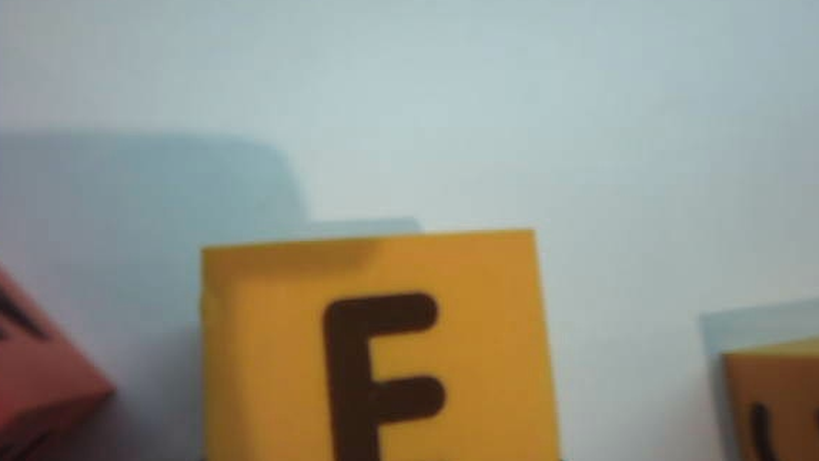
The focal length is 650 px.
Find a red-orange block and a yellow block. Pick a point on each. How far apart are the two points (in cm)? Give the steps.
Red-orange block: at (39, 383), depth: about 10.8 cm
Yellow block: at (381, 418), depth: about 8.9 cm
Difference in the image plane: about 5.9 cm
Depth difference = 10.8 - 8.9 = 1.9 cm
Distance = sqrt(difference in the image plane^2 + depth difference^2) = sqrt(5.9^2 + 1.9^2) = 6.2 cm
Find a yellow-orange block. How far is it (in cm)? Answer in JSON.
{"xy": [812, 400], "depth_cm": 14.0}
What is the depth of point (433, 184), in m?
0.162
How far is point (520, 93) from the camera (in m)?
0.171
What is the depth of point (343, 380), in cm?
8.9
